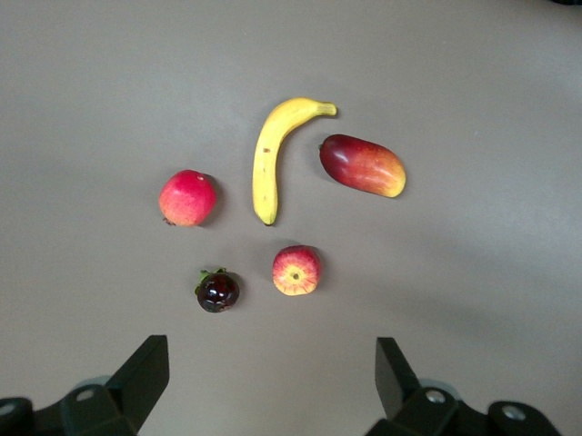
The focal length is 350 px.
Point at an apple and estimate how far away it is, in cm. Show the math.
Location: (296, 269)
Opposite edges: (272, 270), (321, 270)
Size in pixels = 321 - 272 = 49 px
Real size ≈ 6.6 cm
Depth = focal length * real size / size in pixels = 350 * 6.6 / 49 = 47.1 cm
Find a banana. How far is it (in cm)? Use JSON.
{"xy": [272, 154], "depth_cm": 48.1}
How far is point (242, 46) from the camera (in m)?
0.500
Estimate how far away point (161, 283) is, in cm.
56.6
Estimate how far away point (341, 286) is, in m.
0.531
